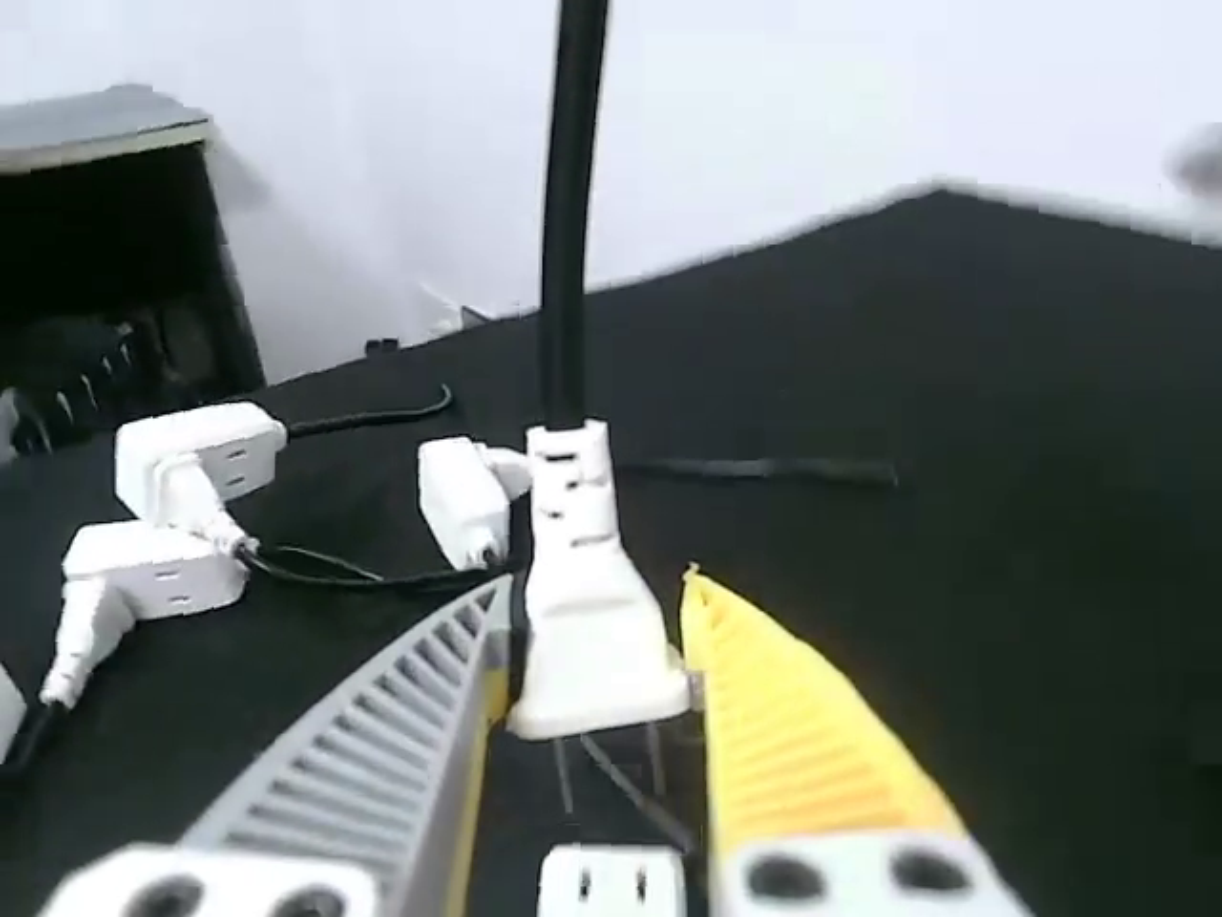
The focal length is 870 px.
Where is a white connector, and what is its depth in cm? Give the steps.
Location: (583, 879)
Opposite edges: (541, 880), (682, 880)
Size in pixels = 682 - 541 = 141 px
Physical size ~ 3.1 cm
Distance = focal length * physical size / size in pixels = 870 * 3.1 / 141 = 19.1 cm
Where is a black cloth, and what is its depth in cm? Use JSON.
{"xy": [1016, 602], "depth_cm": 28.4}
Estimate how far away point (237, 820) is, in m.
0.08
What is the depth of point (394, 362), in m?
0.46
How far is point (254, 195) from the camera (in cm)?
136.9
